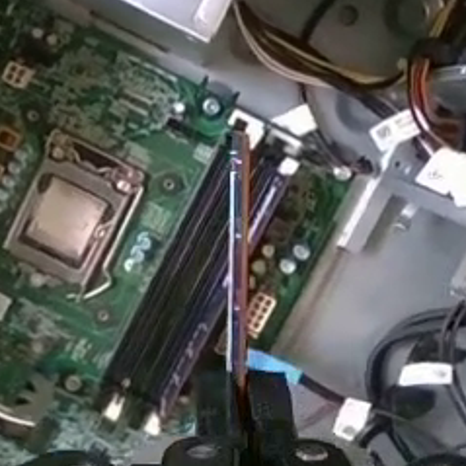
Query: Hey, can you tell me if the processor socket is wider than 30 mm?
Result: Yes.
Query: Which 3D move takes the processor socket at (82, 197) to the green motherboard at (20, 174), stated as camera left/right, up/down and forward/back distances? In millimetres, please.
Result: left: 31 / up: 12 / forward: 3
